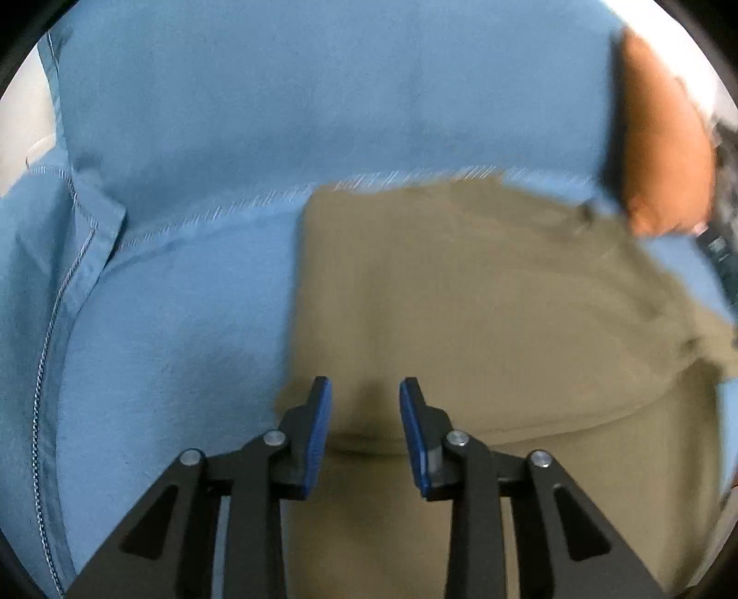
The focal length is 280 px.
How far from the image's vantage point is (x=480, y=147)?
309mm

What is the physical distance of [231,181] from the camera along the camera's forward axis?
0.283 m

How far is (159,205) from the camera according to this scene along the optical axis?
27.2 cm

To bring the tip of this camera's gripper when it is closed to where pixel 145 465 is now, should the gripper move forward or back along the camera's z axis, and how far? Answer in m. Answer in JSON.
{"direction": "forward", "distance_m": 0.030}

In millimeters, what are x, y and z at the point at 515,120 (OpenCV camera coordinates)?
(203, -258, 273)

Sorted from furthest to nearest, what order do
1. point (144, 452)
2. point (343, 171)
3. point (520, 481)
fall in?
point (343, 171) → point (144, 452) → point (520, 481)

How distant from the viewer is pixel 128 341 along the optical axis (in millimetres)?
225

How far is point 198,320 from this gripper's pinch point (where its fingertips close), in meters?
0.190

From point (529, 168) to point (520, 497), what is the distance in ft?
1.427

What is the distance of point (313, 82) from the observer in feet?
0.721

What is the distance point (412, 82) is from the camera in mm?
232

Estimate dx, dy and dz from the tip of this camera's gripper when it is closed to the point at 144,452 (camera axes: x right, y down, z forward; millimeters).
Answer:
(-187, 84, 36)

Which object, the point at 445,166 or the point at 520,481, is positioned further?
the point at 445,166

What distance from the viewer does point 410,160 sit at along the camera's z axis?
31.7 centimetres

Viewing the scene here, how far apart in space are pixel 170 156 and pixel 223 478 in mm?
340

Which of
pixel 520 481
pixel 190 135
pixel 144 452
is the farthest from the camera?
pixel 190 135

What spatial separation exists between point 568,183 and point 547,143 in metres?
0.092

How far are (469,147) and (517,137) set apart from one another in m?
0.079

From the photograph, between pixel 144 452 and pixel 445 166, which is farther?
pixel 445 166

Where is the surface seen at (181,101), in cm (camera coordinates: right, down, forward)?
(-19.1, -22.2, 18.9)

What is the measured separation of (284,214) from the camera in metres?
0.301

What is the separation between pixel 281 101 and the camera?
22.9 centimetres

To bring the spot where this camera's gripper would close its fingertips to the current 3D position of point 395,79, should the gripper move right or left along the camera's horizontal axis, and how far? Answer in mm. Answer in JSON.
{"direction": "right", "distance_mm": 35}

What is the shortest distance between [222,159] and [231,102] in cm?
6.9

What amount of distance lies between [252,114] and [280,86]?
42 millimetres

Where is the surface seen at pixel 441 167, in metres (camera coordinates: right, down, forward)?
(0.102, -0.192, 0.329)
